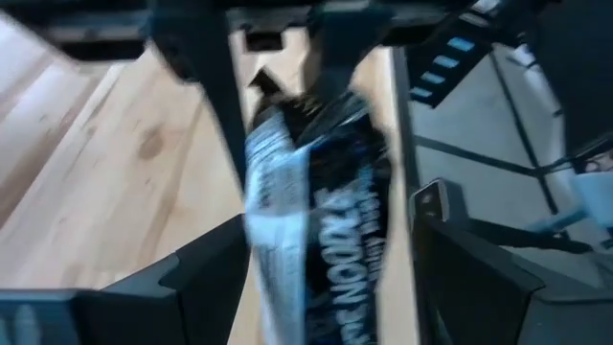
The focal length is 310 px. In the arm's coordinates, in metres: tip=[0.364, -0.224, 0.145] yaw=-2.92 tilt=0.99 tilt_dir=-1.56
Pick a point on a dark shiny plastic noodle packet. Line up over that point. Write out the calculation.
Dark shiny plastic noodle packet: pixel (321, 225)
Where the gripper would land: (259, 312)
Offset right in the picture ≈ -0.017 m (as if seen from straight overhead; perspective puts the point's pixel right of the landing spot)
Offset up in the picture ≈ -0.015 m (as if seen from straight overhead; perspective puts the point's pixel above the landing spot)
Picture right, in the arm's axes = (cos(yaw), sin(yaw)) = (cos(-2.92), sin(-2.92)) = (-0.976, -0.220)
Picture up, in the arm's axes = (-sin(yaw), cos(yaw)) = (0.220, -0.976)
Move = offset right · picture right + offset up · picture up = -0.017 · (-0.976, -0.220) + (-0.015) · (0.220, -0.976) = (0.013, 0.018) m
Target = tip + move = (0.364, -0.224) + (0.013, 0.018) = (0.377, -0.206) m
Distance to move = √(0.013² + 0.018²) = 0.022 m
Already lined up (within 0.02 m)? 0.022 ≥ 0.02, so no
